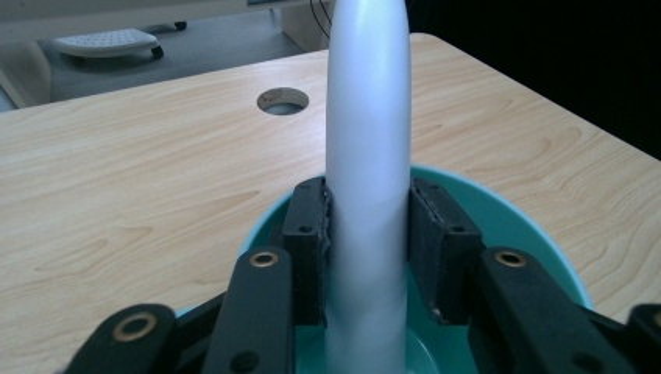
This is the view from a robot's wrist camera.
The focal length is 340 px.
Operator: Distance from camera: which is greater, the spot at pixel 264,84 or the spot at pixel 83,265? Tell me briefly.
Robot: the spot at pixel 264,84
Operator: So how far away from us is the spot at pixel 128,287 in this picture? Answer in a sentence.
Robot: Its depth is about 18.6 centimetres.
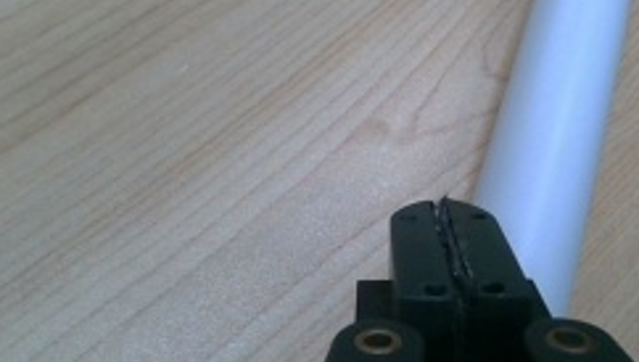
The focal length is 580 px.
Operator: Distance from camera: which is greater, the spot at pixel 122,323 or the spot at pixel 447,225? Tell me briefly.
Robot: the spot at pixel 122,323
Operator: So how far away from us is the spot at pixel 635,167 in this picture? Answer in a sentence.
Robot: Its depth is about 14.2 centimetres.
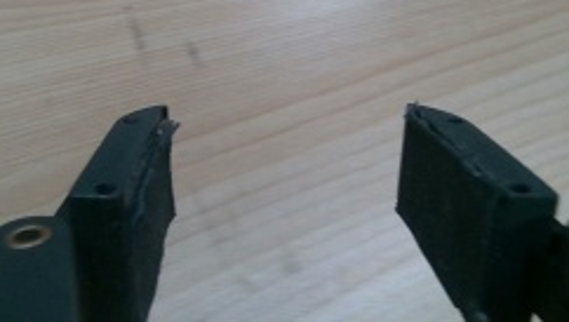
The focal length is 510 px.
Operator: Distance from camera: which is greater, the spot at pixel 233,273 or the spot at pixel 130,269? Tell me briefly.
Robot: the spot at pixel 233,273
Operator: So how far away from us is the spot at pixel 351,276 in this picture? Answer in a sentence.
Robot: Its depth is about 17.6 centimetres.
